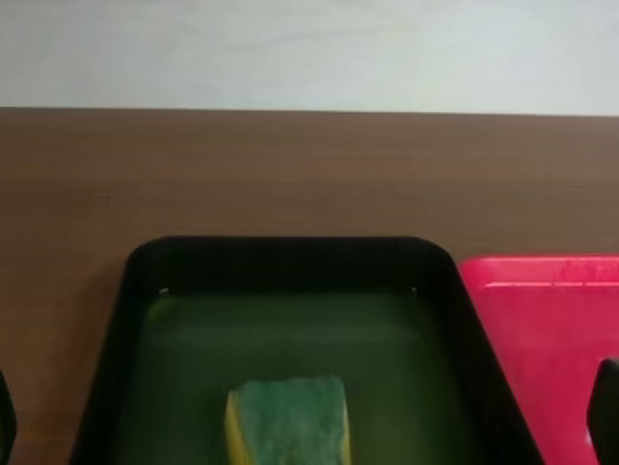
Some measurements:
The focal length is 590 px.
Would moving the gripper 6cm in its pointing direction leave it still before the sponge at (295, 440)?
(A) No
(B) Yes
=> B
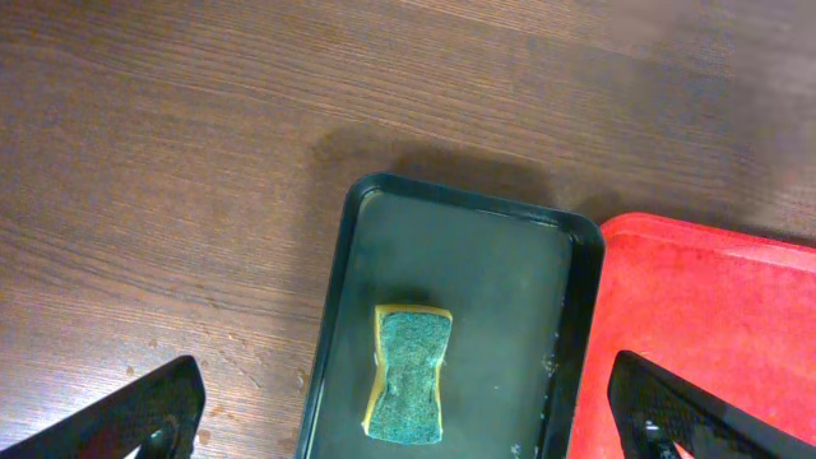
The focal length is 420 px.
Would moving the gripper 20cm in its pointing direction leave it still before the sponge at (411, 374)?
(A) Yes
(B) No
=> B
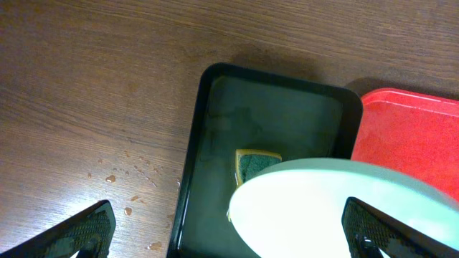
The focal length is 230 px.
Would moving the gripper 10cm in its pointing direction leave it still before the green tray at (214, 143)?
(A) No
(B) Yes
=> B
